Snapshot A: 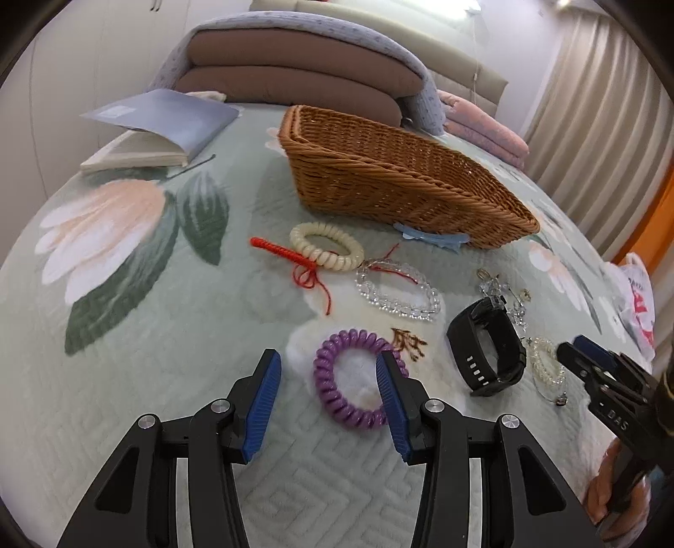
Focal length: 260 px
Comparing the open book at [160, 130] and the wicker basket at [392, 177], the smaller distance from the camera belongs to the wicker basket.
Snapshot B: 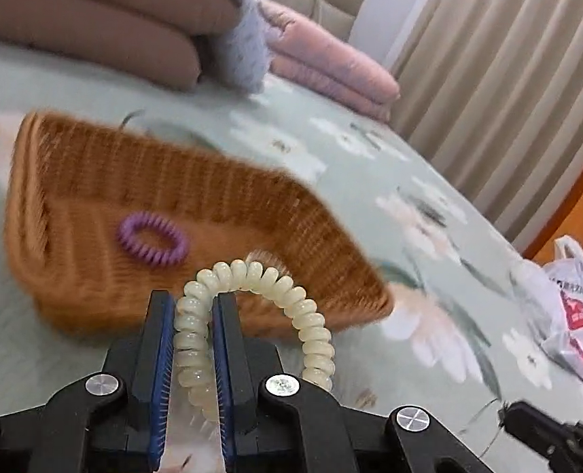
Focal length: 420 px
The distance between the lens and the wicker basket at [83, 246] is 265 millimeters.
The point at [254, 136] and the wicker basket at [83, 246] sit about 470 millimeters from each other.
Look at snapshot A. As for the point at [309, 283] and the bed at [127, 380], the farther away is the point at [309, 283].
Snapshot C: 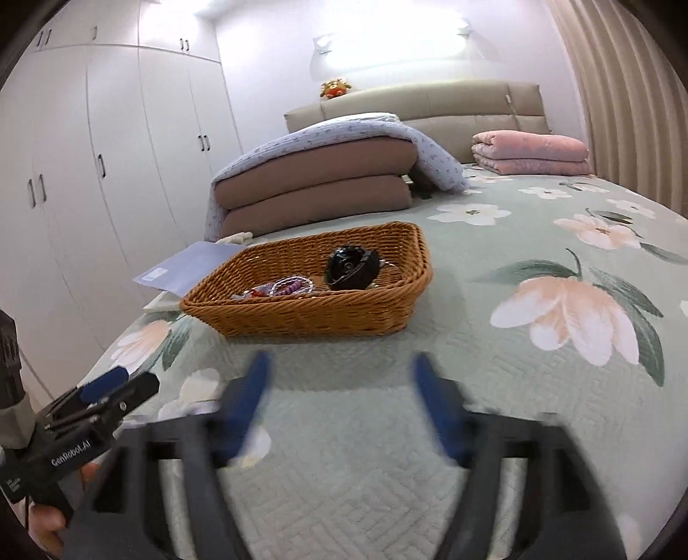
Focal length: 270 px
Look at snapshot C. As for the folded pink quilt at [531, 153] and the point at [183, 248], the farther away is the point at [183, 248].
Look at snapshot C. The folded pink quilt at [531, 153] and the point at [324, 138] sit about 1010 millimeters from each other.
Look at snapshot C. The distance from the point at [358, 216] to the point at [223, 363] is 563 millimeters.
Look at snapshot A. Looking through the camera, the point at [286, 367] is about 128 millimeters away.
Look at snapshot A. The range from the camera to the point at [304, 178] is 186 millimeters.
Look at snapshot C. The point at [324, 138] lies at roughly 664 millimeters from the camera.
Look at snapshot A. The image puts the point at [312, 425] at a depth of 111 millimeters.
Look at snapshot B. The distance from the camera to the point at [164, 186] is 353 millimeters.
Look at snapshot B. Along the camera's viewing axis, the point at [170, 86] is 675 millimeters out.
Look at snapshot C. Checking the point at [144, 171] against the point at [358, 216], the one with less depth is the point at [358, 216].
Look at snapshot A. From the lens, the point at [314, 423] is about 112 millimeters away.
